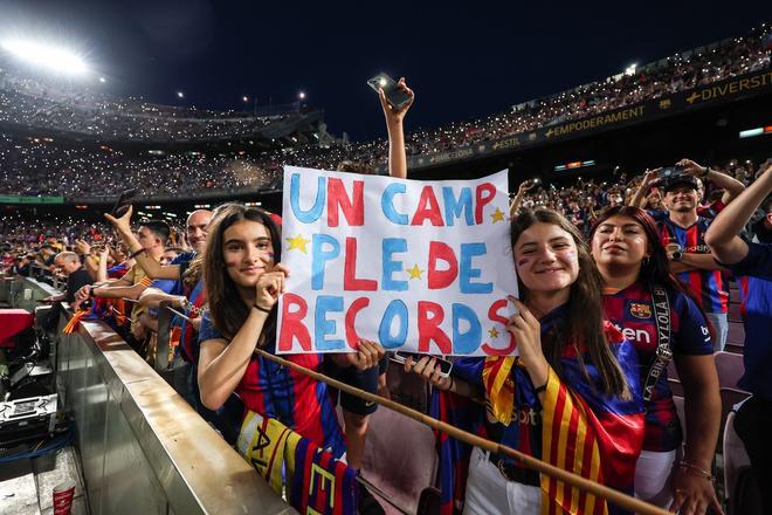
Which is closer to the camera if you compare the handmade sign and the person wearing cap at (693,252)?
=> the handmade sign
Estimate, in the real 3D scene, the distance from the handmade sign at (395,265) to the person wearing cap at (693,252).
=> 1655 mm
Tell me the distance from the viewpoint to the blue and red striped jersey at (646,345).
=> 1190 mm
What distance separates the blue and red striped jersey at (646,345) from pixel (493,192)?
=> 607 mm
Where along the depth axis is pixel (614,259), counting from the camera?
=> 1330 mm
Range to pixel (323,279)?
=> 1080 mm
Quick one: depth of pixel (687,191)?
=> 2126 mm
